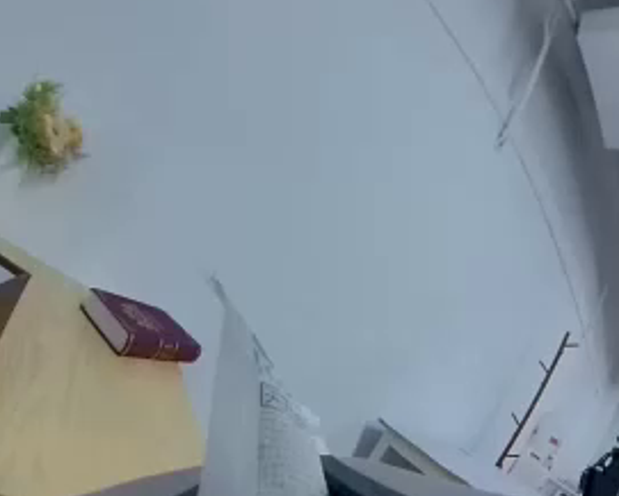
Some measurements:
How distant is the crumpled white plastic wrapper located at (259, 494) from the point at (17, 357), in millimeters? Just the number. 435
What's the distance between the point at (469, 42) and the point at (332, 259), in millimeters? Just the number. 1101
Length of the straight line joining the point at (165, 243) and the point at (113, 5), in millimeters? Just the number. 573
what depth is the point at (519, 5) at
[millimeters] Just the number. 1504
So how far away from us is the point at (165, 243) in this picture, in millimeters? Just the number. 783
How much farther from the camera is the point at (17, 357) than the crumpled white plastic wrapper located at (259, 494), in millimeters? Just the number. 258
